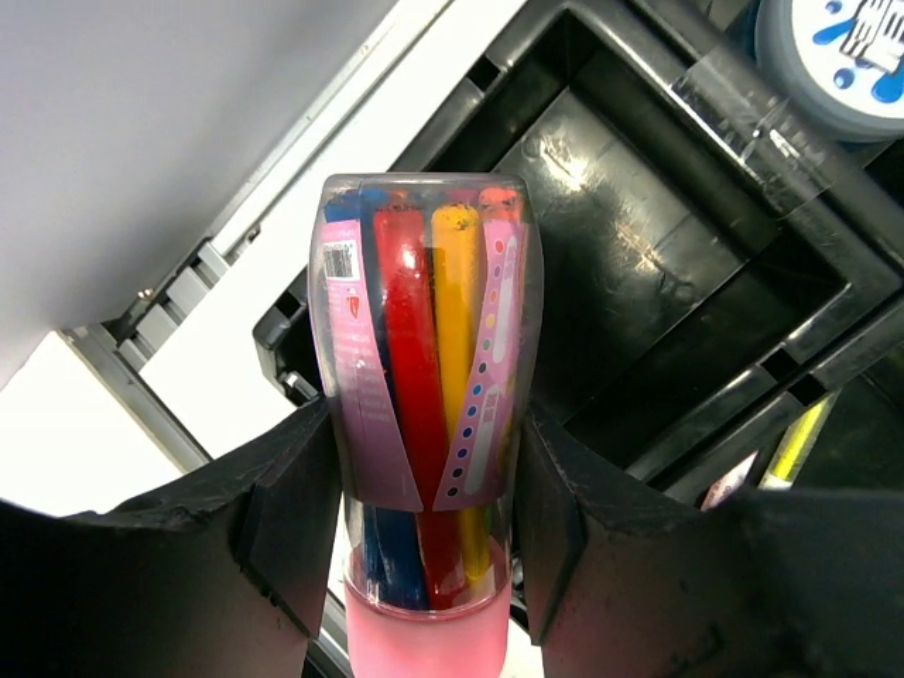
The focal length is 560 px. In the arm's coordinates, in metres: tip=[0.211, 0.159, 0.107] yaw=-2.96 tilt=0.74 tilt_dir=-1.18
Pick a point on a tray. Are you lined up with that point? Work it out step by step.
Tray: at (636, 254)
Going straight down, the gripper lands at: (429, 406)
Gap right in the image ≈ 0.061 m
Gap up in the image ≈ 0.040 m
Image right, in the arm's axes = (cos(yaw), sin(yaw)) = (cos(-2.96), sin(-2.96)) = (-0.984, -0.181)
Image up, in the arm's axes = (-sin(yaw), cos(yaw)) = (0.181, -0.984)
Move = gap right × image right + gap up × image up = 0.061 × (-0.984, -0.181) + 0.040 × (0.181, -0.984) = (-0.053, -0.050) m
Target = tip + move = (0.211, 0.159) + (-0.053, -0.050) = (0.158, 0.109) m
Distance to move = √((-0.053)² + (-0.050)²) = 0.073 m
Lined up (within 0.02 m)? 0.073 ≥ 0.02, so no
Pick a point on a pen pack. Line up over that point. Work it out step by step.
Pen pack: at (424, 339)
Going straight down, the gripper lands at: (429, 406)
Gap right in the image ≈ 0.007 m
Gap up in the image ≈ 0.024 m
Image right, in the arm's axes = (cos(yaw), sin(yaw)) = (cos(-2.96), sin(-2.96)) = (-0.984, -0.181)
Image up, in the arm's axes = (-sin(yaw), cos(yaw)) = (0.181, -0.984)
Move = gap right × image right + gap up × image up = 0.007 × (-0.984, -0.181) + 0.024 × (0.181, -0.984) = (-0.003, -0.025) m
Target = tip + move = (0.211, 0.159) + (-0.003, -0.025) = (0.208, 0.134) m
Distance to move = √((-0.003)² + (-0.025)²) = 0.025 m
Lined up already (within 0.02 m)? 0.025 ≥ 0.02, so no
